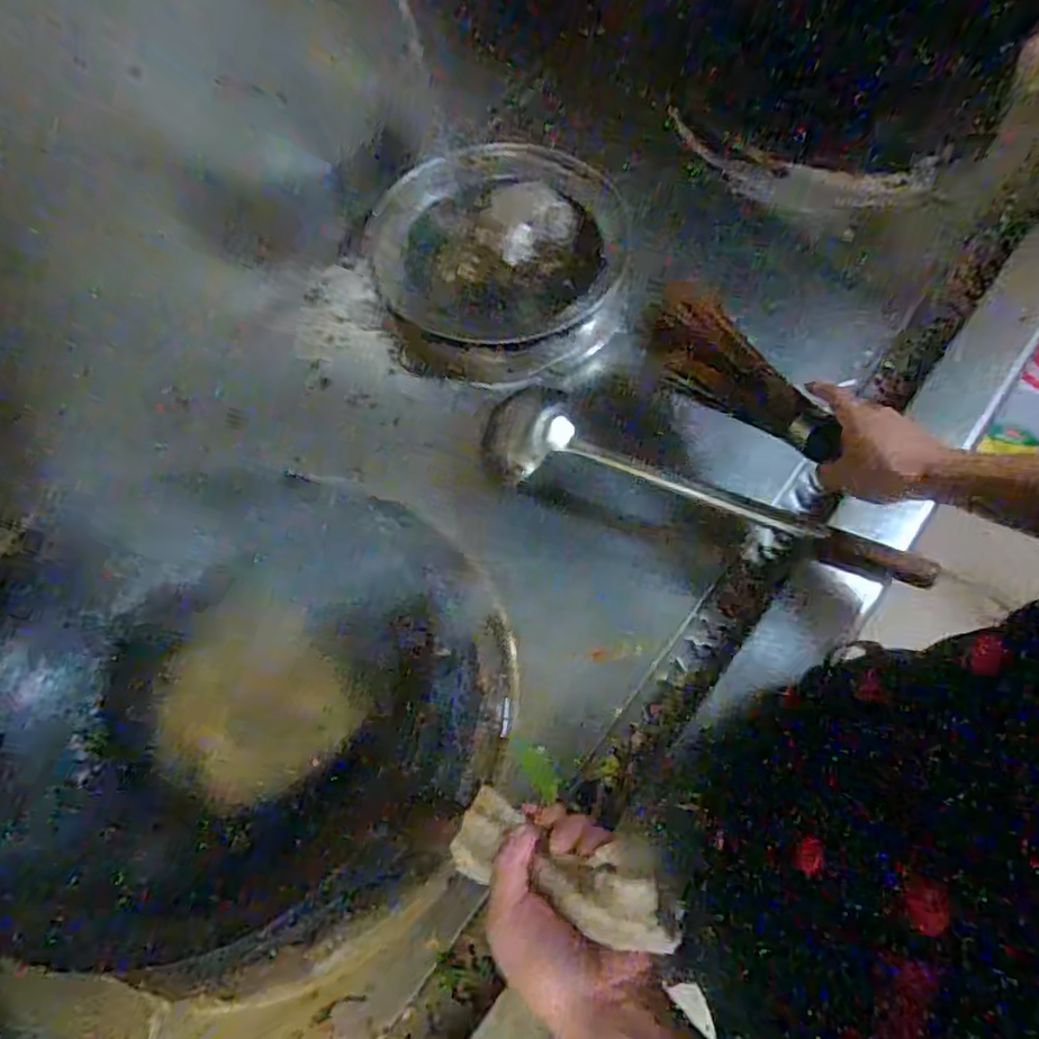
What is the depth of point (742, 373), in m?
0.666
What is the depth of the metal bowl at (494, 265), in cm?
87.1
